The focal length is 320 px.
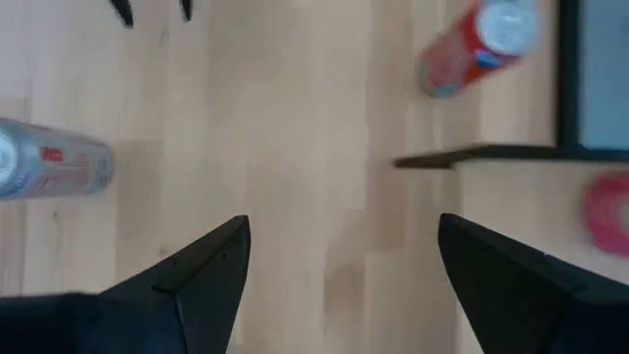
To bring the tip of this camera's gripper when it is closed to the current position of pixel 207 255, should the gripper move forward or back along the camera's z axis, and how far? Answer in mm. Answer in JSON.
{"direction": "back", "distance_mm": 34}

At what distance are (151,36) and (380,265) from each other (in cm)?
37.0

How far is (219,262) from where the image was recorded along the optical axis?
3.00 inches

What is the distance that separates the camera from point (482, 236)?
84mm

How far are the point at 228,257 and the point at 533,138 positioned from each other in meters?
0.43

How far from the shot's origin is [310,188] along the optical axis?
370 mm

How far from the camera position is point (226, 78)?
0.36 m

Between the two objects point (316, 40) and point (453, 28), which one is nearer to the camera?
point (453, 28)

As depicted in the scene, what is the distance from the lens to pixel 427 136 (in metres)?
0.38

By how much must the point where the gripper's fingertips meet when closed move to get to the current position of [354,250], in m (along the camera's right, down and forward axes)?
(0.037, 0.066, 0.264)

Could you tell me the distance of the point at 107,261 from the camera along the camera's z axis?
350 mm

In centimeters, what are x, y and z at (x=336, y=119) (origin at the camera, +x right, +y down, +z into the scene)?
(2.7, -6.8, 37.4)

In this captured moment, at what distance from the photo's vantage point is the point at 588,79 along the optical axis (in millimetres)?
397

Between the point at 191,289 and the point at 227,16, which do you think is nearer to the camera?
the point at 191,289

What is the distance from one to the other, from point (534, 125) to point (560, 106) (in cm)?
3.9

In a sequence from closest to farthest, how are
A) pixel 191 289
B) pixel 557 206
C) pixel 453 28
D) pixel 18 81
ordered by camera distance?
1. pixel 191 289
2. pixel 453 28
3. pixel 18 81
4. pixel 557 206

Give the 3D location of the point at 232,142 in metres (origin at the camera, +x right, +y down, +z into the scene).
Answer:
(-0.092, -0.040, 0.364)

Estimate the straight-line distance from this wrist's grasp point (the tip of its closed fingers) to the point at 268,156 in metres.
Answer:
0.27

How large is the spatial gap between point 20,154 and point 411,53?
15.28 inches

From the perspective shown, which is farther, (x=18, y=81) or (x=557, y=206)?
(x=557, y=206)

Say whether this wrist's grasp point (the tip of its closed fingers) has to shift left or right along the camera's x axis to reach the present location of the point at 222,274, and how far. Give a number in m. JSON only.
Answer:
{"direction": "left", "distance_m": 0.033}

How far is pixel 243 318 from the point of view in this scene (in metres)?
0.36

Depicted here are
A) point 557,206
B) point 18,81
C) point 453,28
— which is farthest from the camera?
point 557,206

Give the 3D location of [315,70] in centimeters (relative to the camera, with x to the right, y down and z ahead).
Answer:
(0.3, -12.5, 37.3)

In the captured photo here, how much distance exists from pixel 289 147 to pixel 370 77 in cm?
12.7

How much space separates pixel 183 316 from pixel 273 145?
314 millimetres

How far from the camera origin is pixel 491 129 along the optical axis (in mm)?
390
